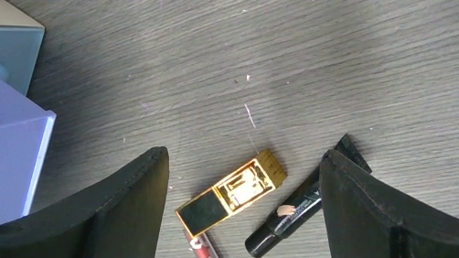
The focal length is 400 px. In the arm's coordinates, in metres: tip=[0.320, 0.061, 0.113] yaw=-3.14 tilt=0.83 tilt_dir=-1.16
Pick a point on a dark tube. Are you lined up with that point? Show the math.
Dark tube: at (301, 205)
Where the gripper would land if lowered vertically: (308, 118)
Offset right in the image ≈ 0.000 m
Offset up in the image ≈ -0.049 m
Image right, in the arm's axes = (cos(yaw), sin(yaw)) = (cos(-3.14), sin(-3.14)) = (-1.000, -0.002)
Image up, in the arm's axes = (-sin(yaw), cos(yaw)) = (0.002, -1.000)
Move = offset right × image right + offset up × image up = 0.000 × (-1.000, -0.002) + (-0.049) × (0.002, -1.000) = (0.000, 0.049) m
Target = tip + move = (0.320, 0.061) + (0.000, 0.049) = (0.320, 0.110) m
Distance to move = √(0.000² + 0.049²) = 0.049 m
Lined up (within 0.02 m)? 0.049 ≥ 0.02, so no
